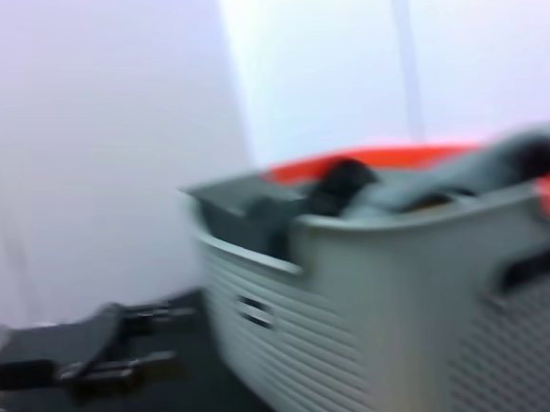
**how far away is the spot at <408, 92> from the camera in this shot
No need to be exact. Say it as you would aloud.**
seventy-two centimetres

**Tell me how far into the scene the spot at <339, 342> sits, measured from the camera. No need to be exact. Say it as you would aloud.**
thirty-six centimetres

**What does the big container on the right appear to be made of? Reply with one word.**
Plastic

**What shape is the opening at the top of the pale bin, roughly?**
Roughly rectangular

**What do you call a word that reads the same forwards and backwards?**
A palindrome

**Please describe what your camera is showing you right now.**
A blurry view shows a pale grey bin with a textured pattern on its sides, holding dark and grey items with something orange-red at the back. Behind it is a plain whitish surface, and the parts at the lower left look like a dark gripper.

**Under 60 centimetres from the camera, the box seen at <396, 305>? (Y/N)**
Y

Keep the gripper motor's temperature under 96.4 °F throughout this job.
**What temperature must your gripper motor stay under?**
96.4 °F

